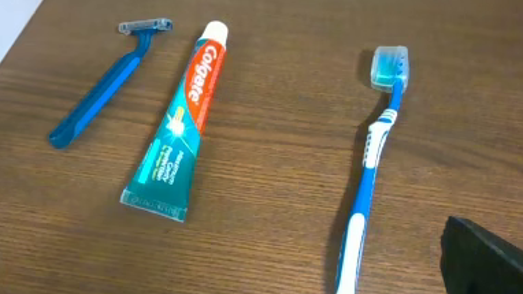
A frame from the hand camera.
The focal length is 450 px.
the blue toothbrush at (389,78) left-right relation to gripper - Right.
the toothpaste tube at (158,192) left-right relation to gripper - Left.
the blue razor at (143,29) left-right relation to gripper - Left.
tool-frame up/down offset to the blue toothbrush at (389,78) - 51mm down.
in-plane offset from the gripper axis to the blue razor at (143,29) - 50mm to the left, 31mm down.
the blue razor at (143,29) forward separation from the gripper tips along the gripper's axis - 249mm.
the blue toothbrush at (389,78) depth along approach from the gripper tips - 205mm.
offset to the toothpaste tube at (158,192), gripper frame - 27mm to the left, 80mm down, 119mm forward.
